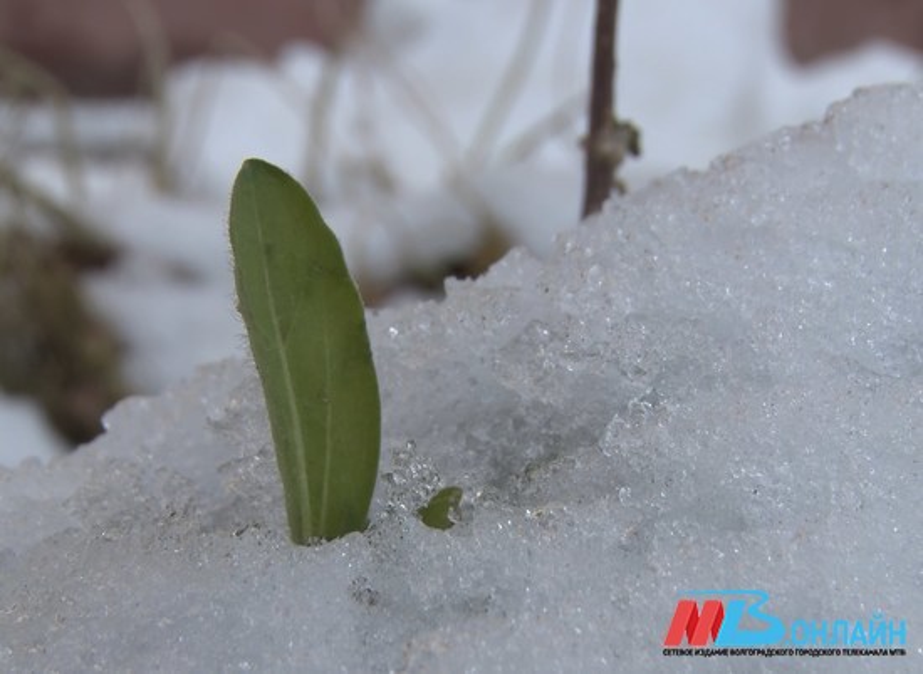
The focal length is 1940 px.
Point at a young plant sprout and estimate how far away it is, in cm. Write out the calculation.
Position in the image: (307, 351)
Edge pixels: (267, 163), (344, 532)
Apparent span = sqrt((344 - 267)^2 + (532 - 163)^2) = 377 px
True span: about 6.0 cm
Depth = focal length * true span / apparent span = 1940 * 6.0 / 377 = 30.9 cm
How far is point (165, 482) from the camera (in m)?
0.342
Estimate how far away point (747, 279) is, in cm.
33.3
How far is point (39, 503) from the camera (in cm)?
34.0
